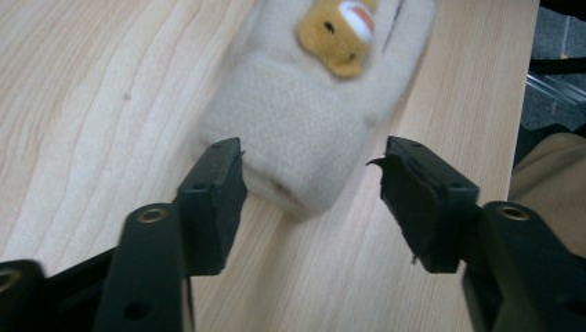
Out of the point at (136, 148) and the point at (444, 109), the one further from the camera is the point at (444, 109).
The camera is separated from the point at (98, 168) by 153 millimetres.
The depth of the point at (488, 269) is 66 millimetres.
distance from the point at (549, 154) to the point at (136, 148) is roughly 314 millimetres
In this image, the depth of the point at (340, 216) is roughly 169 millimetres.
